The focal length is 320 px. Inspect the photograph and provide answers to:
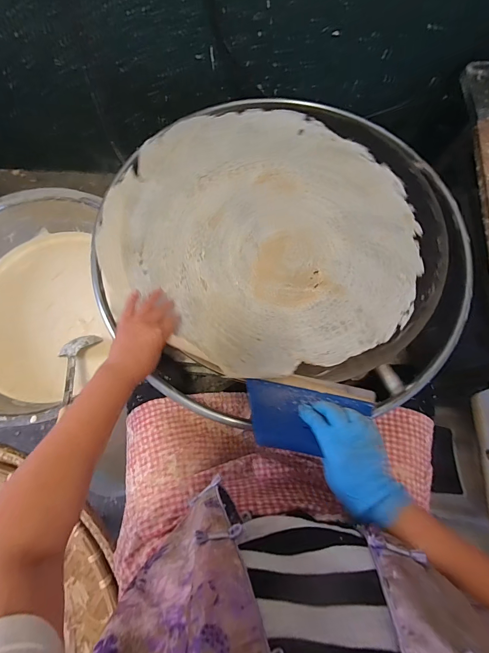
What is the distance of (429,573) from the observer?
0.263m

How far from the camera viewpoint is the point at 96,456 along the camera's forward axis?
0.360 m

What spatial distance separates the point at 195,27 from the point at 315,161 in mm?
516

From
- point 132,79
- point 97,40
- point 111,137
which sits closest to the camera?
point 97,40

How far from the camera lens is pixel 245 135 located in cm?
63.5

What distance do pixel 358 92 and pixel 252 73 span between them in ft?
1.072

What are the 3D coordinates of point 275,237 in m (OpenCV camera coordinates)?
(0.054, -0.161, 0.576)

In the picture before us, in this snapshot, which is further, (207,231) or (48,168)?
(48,168)

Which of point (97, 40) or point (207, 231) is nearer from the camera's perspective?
point (207, 231)

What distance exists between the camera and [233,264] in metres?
0.557

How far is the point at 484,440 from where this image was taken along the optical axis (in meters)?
0.711

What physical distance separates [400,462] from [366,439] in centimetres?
19.8

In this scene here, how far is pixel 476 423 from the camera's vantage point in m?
0.745

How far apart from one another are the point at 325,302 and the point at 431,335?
73.7cm

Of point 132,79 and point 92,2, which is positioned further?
point 132,79

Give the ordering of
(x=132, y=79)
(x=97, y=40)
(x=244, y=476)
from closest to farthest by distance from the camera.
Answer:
1. (x=244, y=476)
2. (x=97, y=40)
3. (x=132, y=79)

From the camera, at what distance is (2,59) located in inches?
32.54

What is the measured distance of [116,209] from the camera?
569 millimetres

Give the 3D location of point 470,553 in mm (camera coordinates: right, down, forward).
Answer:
(229, 230, 354)

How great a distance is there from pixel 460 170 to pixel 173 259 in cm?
92.1

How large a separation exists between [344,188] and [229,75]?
1.868ft

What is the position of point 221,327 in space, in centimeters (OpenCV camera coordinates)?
(-3.9, 0.0, 52.8)

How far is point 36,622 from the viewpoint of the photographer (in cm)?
23.6
